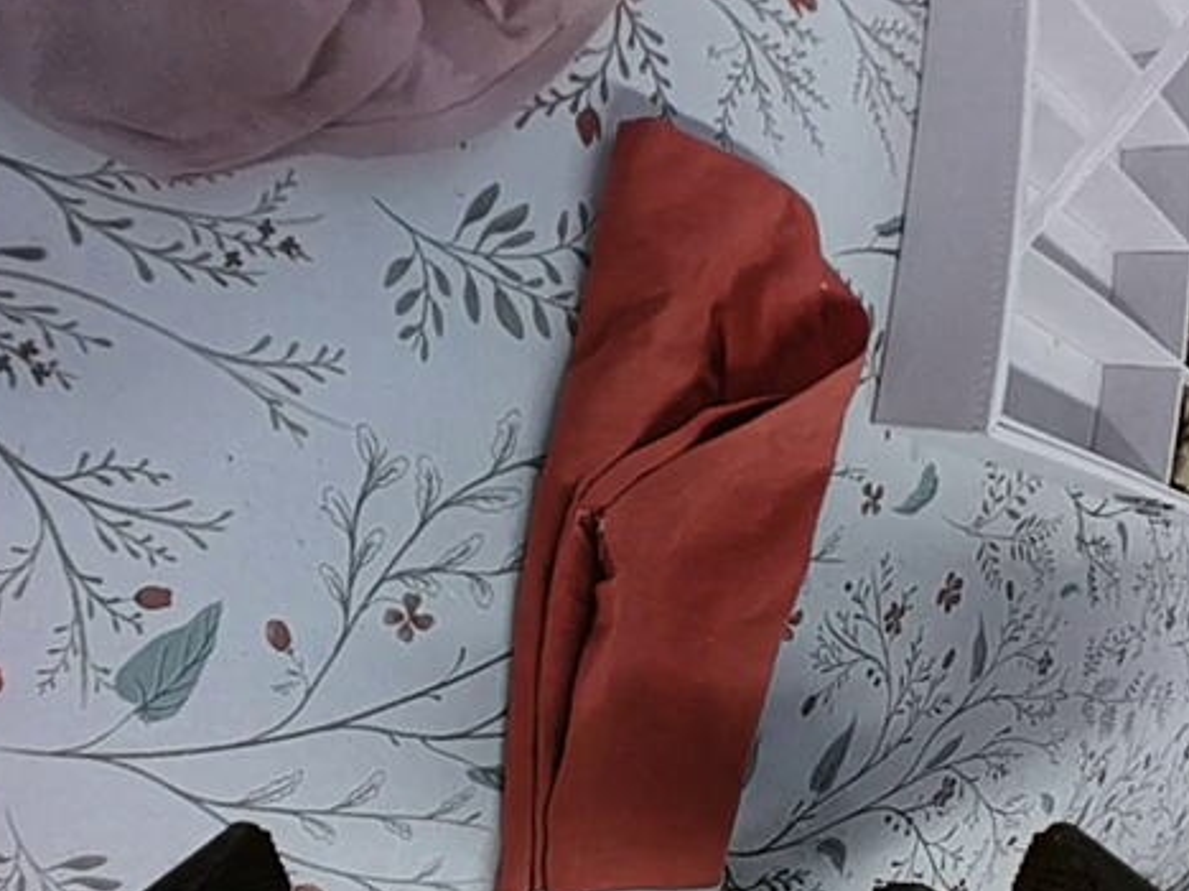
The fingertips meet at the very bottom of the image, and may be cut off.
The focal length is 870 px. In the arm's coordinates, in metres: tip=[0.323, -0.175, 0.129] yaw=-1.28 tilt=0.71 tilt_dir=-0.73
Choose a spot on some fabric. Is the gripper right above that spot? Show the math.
Fabric: at (721, 337)
Going straight down, the gripper lands at: (341, 625)
Offset right in the picture ≈ 0.108 m
Offset up in the picture ≈ 0.068 m
Picture right, in the arm's axes = (cos(yaw), sin(yaw)) = (cos(-1.28), sin(-1.28)) = (0.287, -0.958)
Picture up, in the arm's axes = (-sin(yaw), cos(yaw)) = (0.958, 0.287)
Move = offset right * picture right + offset up * picture up = 0.108 * (0.287, -0.958) + 0.068 * (0.958, 0.287) = (0.096, -0.084) m
Goal = tip + move = (0.323, -0.175) + (0.096, -0.084) = (0.419, -0.259) m
Length of the move = sqrt(0.096^2 + (-0.084)^2) = 0.128 m
Lined up (within 0.02 m)? 0.128 >= 0.02, so no
